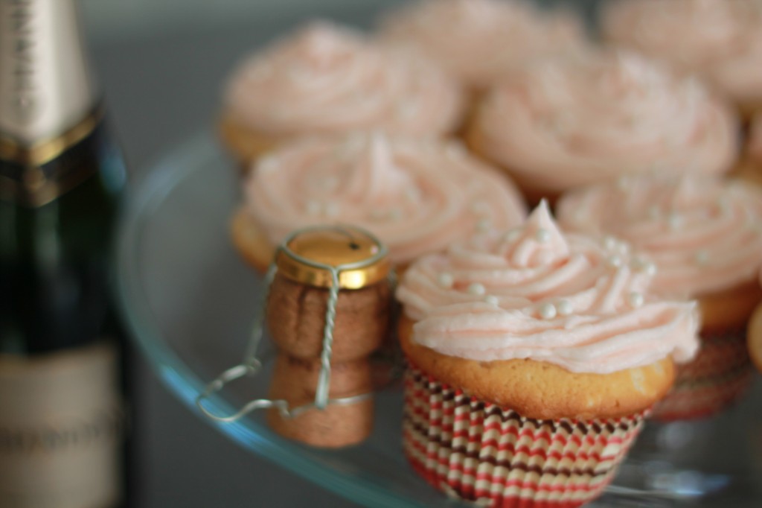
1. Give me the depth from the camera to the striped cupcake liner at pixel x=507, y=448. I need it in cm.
31.4
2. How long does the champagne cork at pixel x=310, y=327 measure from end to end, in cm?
5.3
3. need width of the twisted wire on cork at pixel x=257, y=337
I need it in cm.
3.3
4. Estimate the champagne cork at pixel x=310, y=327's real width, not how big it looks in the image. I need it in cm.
2.8
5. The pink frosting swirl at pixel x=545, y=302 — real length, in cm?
7.2
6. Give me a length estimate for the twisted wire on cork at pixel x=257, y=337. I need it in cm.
5.6
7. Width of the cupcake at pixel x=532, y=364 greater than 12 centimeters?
Nope.
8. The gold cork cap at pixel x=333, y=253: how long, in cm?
2.7
